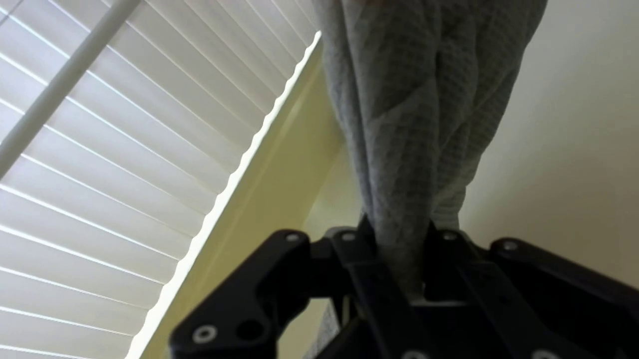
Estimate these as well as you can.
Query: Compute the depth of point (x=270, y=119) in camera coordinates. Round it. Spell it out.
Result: Thirty-four centimetres
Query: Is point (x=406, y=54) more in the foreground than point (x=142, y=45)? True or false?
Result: True
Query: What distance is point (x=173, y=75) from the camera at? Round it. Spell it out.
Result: Twenty-seven centimetres
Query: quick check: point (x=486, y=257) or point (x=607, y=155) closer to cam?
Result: Point (x=486, y=257)
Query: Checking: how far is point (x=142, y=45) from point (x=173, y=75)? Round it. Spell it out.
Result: Three centimetres
